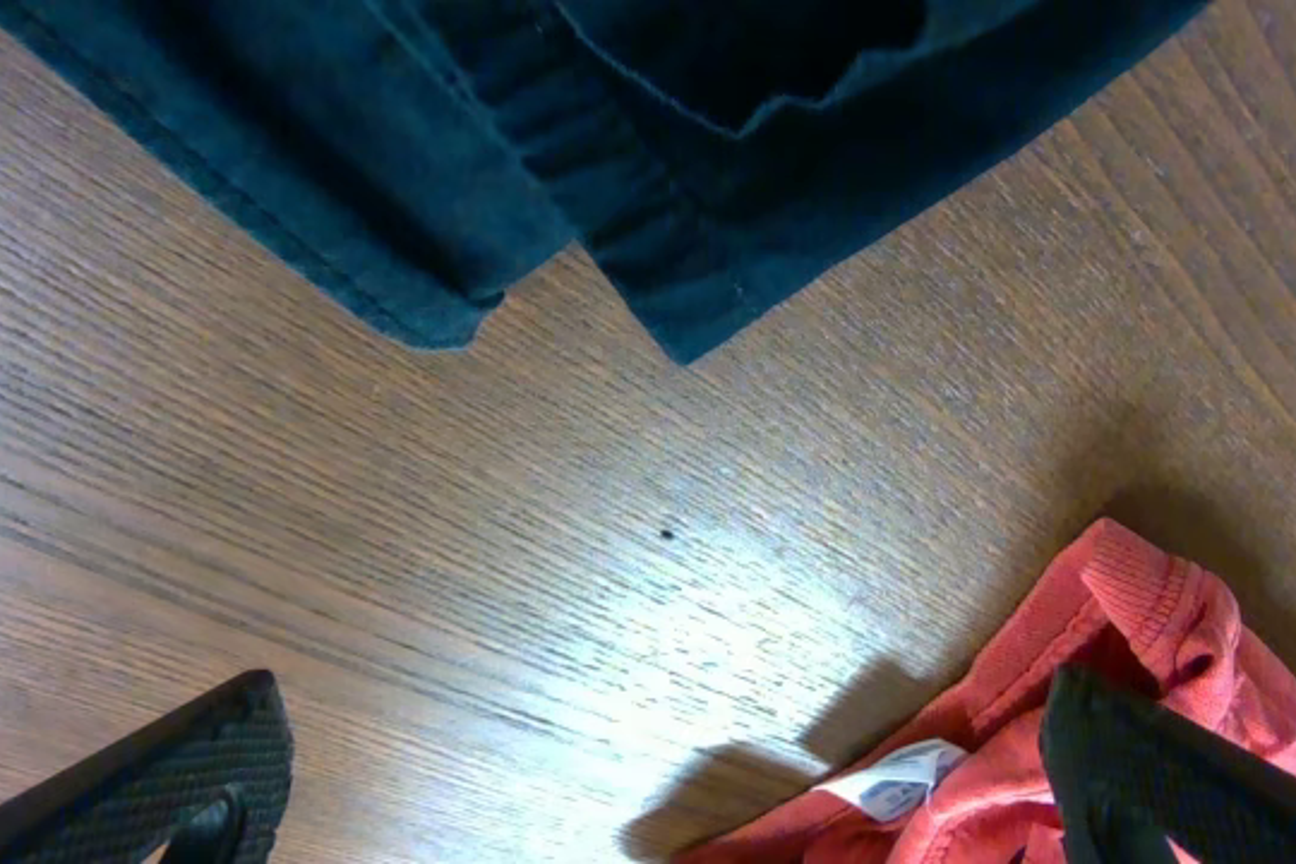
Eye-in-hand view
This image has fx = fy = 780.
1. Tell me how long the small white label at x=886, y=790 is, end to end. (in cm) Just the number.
3.3
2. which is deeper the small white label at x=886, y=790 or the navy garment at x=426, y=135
small white label
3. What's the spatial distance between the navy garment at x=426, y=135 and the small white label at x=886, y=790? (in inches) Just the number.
7.5
